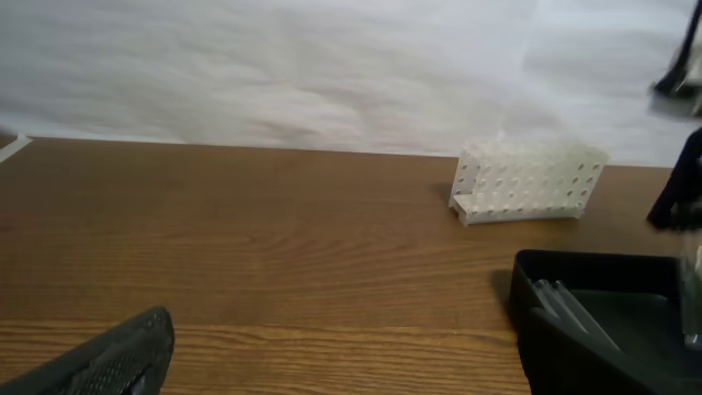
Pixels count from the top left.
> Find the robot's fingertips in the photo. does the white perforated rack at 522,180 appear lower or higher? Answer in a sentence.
In the photo, the white perforated rack at 522,180 appears higher than the robot's fingertips.
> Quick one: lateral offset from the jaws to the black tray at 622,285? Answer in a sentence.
The side offset from the fingertips to the black tray at 622,285 works out to 27.4 cm to the right.
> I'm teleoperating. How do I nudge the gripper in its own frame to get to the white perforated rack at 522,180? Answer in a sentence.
In the gripper frame, the offset from the fingertips to the white perforated rack at 522,180 is 21.2 cm to the right, 10.0 cm down and 34.0 cm forward.
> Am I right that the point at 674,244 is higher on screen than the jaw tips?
Yes.
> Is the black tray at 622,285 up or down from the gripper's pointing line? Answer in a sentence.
For pointing at the black tray at 622,285, the required vertical shift in gripper coordinates is down.
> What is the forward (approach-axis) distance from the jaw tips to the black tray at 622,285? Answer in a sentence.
Measured along the approach axis, the fingertips are short of the black tray at 622,285 by 21.5 cm.
